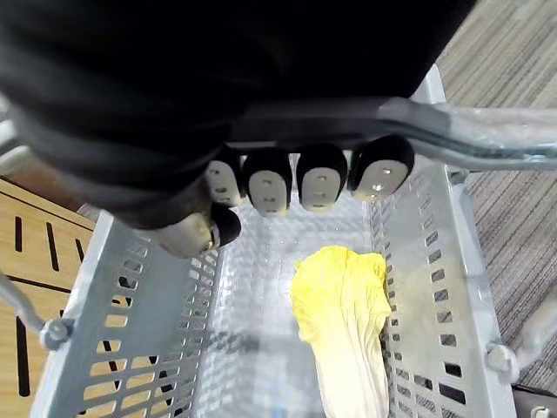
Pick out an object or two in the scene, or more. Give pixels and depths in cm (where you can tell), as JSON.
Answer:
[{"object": "basket", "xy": [130, 296], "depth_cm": 20.5}, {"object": "cabbage", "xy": [344, 322]}]

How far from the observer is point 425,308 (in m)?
0.18

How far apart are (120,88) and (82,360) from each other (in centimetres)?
18.3

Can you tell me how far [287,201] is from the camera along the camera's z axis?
3.86 inches

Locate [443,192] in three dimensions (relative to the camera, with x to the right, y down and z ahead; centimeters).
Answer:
(10.3, -1.6, 15.9)

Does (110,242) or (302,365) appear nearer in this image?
(110,242)

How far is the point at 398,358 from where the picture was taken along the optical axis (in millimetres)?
231

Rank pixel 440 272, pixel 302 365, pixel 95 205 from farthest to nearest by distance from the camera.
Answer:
pixel 302 365 → pixel 440 272 → pixel 95 205

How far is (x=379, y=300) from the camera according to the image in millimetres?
249

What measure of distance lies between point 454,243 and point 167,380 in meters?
0.27

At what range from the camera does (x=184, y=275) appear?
27.4 centimetres

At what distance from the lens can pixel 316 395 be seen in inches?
11.07

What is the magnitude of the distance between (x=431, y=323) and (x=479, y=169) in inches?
5.15

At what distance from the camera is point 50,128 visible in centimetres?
4.7

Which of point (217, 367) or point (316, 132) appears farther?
point (217, 367)

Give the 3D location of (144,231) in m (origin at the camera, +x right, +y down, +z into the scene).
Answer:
(-0.038, 0.004, 0.078)

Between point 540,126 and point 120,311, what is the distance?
0.24 metres

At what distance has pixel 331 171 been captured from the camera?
0.08 meters
